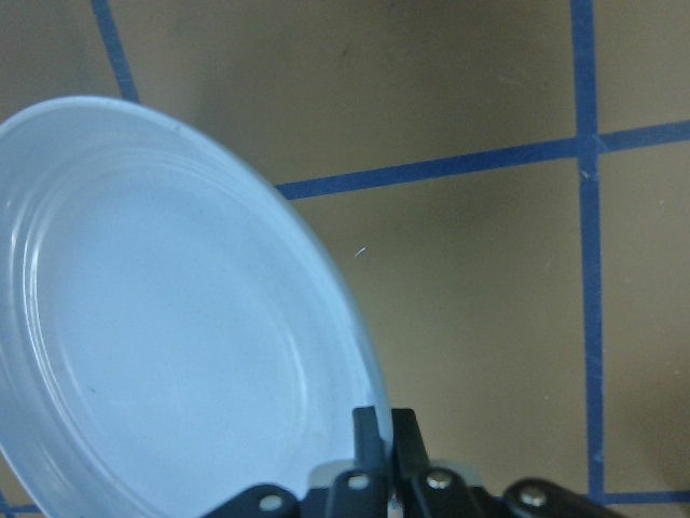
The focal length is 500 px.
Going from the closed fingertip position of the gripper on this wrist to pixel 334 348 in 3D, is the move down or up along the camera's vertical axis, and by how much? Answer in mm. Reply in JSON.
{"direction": "up", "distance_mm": 23}

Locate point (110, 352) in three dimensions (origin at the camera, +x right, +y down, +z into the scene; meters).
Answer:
(-0.109, 0.044, 0.225)

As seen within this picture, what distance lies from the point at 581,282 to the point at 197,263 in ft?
0.676

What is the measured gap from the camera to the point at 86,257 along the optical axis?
21.5 cm

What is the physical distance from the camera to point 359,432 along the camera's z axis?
140 mm

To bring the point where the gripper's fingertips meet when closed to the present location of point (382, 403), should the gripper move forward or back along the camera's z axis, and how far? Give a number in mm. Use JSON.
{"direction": "back", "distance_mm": 18}

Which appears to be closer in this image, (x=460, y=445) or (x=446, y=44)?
(x=446, y=44)

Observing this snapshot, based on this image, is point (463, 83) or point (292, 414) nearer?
point (292, 414)

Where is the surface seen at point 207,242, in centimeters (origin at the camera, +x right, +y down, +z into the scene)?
(-6.0, -0.6, 20.7)

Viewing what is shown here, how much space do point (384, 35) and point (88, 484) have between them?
266 mm

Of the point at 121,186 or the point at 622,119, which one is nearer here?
the point at 121,186

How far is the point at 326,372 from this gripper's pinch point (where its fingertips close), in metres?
0.050

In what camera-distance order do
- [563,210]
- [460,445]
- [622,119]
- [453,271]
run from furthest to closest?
[460,445], [453,271], [563,210], [622,119]

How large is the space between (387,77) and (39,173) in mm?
165

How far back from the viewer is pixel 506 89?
0.250m

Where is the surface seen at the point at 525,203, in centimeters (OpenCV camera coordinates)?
(9.4, -2.8, 26.9)

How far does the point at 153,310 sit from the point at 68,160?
6.9cm

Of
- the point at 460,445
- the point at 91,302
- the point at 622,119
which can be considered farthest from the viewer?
the point at 460,445

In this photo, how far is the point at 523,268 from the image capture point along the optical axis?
0.281m

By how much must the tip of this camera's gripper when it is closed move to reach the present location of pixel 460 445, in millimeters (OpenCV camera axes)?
(62, 67, 173)

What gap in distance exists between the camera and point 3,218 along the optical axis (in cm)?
19.9

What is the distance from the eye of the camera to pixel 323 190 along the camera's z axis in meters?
0.284

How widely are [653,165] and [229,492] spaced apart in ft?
0.849

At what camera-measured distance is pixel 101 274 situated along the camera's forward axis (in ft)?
0.710

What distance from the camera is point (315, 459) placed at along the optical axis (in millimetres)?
208

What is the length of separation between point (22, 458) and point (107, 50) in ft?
0.698

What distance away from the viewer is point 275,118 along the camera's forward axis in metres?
0.273
